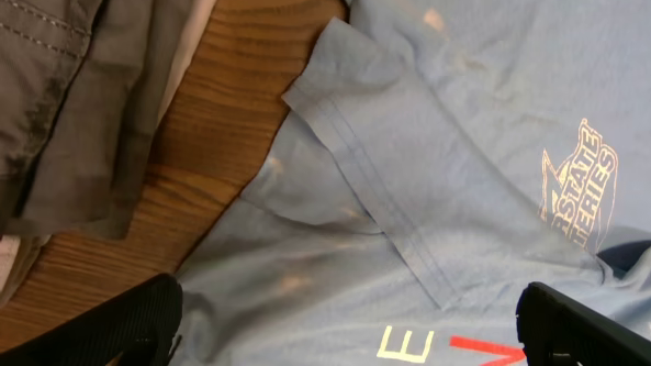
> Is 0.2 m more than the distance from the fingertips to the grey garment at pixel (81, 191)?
Yes
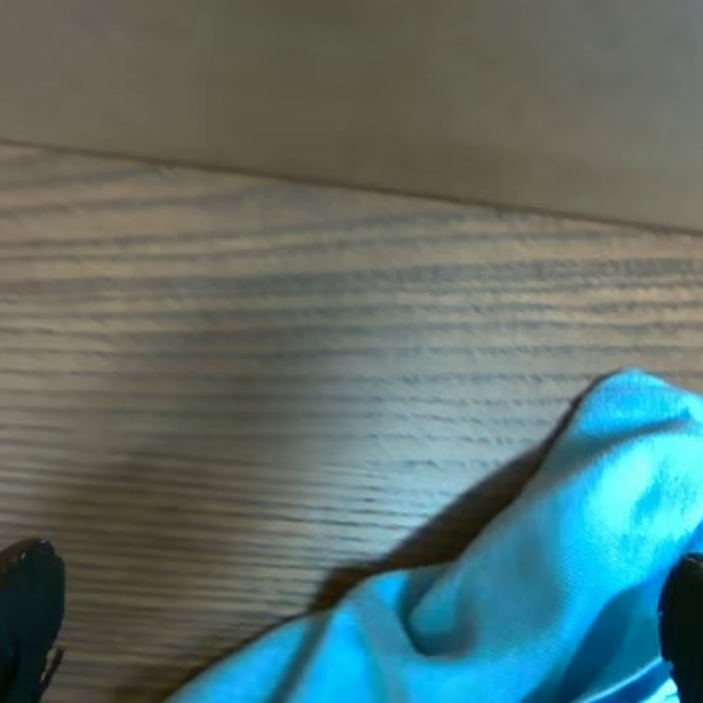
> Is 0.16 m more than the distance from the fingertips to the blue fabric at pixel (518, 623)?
Yes
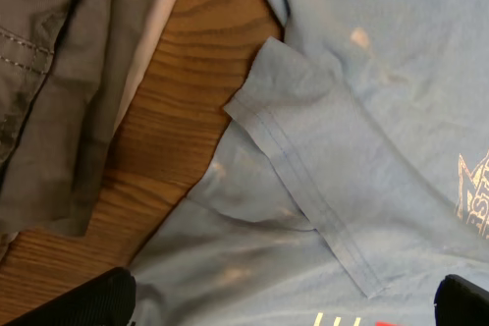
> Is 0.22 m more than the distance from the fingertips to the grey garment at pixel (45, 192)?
Yes
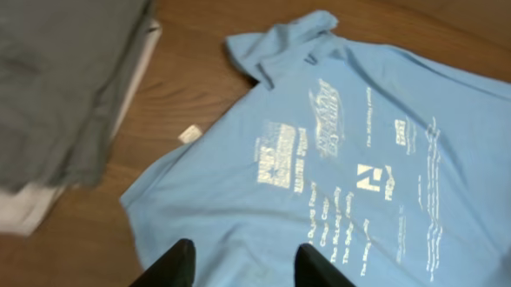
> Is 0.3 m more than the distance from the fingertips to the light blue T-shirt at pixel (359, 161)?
No
